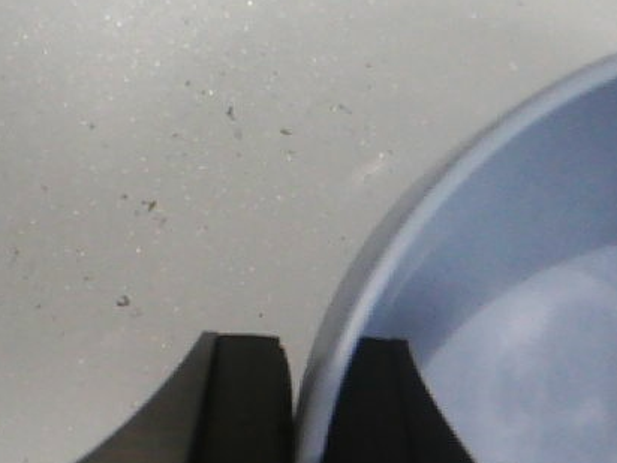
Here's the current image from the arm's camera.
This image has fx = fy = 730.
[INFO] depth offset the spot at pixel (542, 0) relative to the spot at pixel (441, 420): 3 in
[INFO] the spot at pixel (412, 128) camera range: 7 in
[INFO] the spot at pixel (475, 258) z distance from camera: 6 in
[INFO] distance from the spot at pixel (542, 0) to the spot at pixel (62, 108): 4 in
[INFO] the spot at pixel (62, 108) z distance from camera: 7 in
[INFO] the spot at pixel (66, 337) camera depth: 7 in
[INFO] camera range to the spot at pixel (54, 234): 7 in
